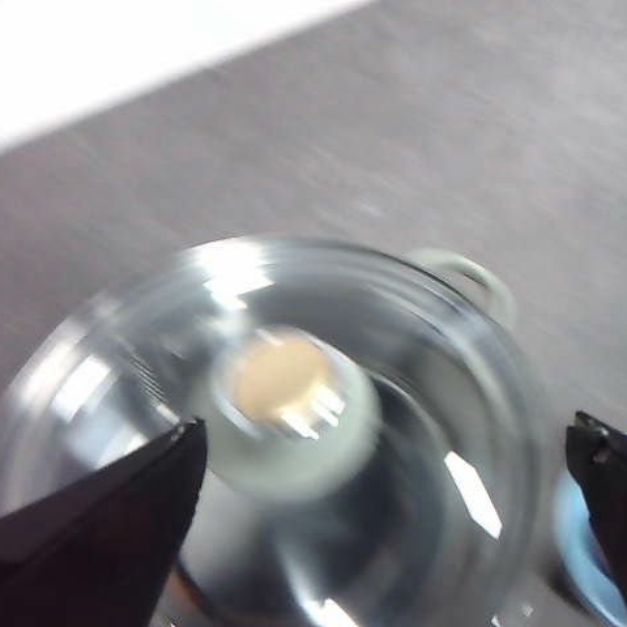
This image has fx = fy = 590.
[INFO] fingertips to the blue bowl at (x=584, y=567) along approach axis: 7 in
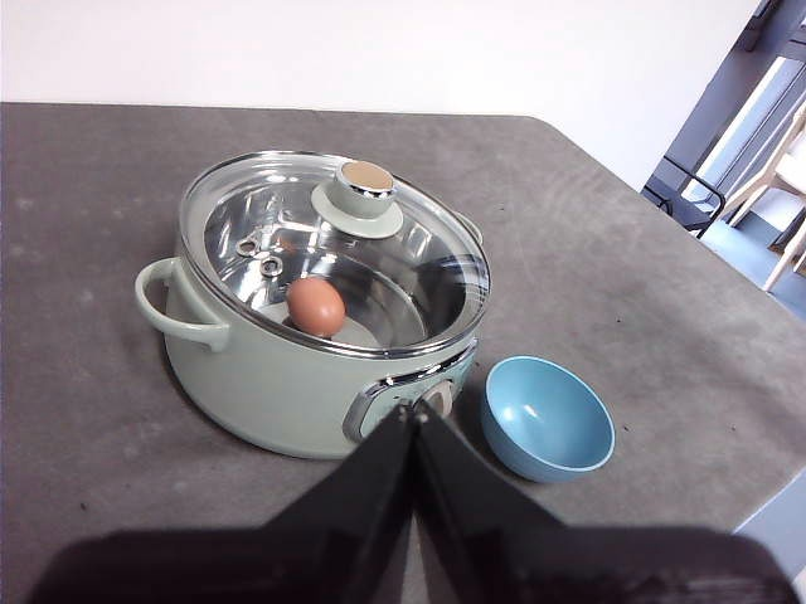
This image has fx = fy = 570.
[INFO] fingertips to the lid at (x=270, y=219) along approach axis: 14 in
